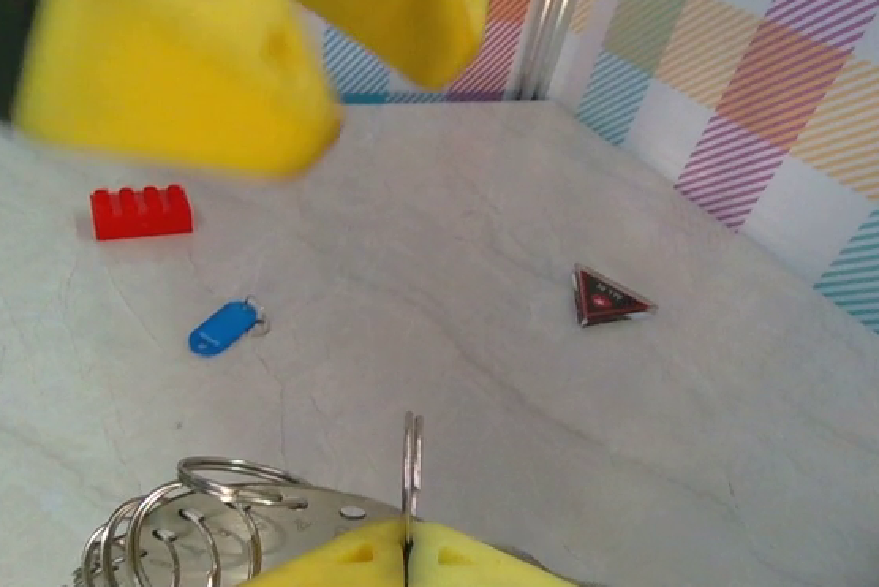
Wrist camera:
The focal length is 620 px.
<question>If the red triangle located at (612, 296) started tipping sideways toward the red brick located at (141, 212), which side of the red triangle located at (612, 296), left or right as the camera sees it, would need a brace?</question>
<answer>Left.</answer>
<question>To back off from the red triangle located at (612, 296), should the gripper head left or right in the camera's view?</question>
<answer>Left.</answer>
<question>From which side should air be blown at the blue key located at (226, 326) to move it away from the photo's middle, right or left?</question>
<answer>Right.</answer>
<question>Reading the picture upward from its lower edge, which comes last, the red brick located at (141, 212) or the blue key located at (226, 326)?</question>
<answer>The red brick.</answer>
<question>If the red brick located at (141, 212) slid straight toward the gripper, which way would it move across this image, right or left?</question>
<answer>Right.</answer>
